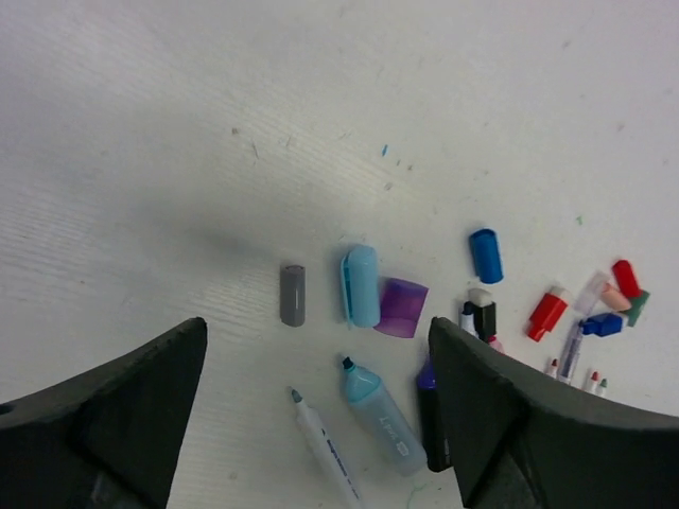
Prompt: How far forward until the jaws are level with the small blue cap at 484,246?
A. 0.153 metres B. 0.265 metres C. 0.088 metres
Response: C

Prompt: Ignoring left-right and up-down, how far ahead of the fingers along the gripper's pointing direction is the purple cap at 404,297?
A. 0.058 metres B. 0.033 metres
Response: A

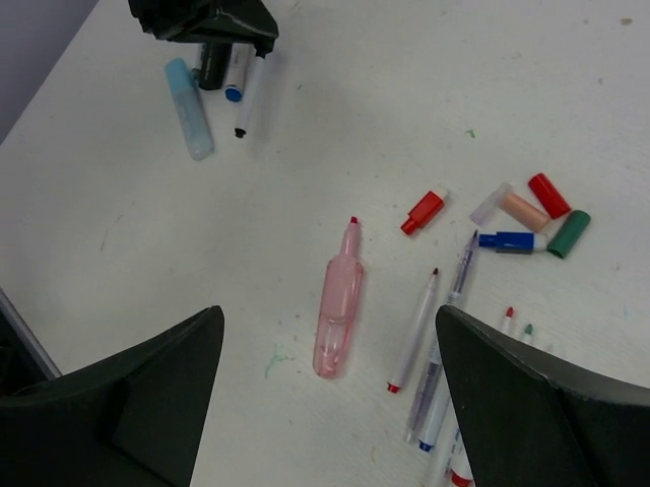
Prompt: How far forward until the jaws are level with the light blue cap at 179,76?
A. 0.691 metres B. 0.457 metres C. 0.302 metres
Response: C

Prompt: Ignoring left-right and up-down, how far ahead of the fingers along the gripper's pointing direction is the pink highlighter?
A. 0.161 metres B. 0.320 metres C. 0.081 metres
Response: C

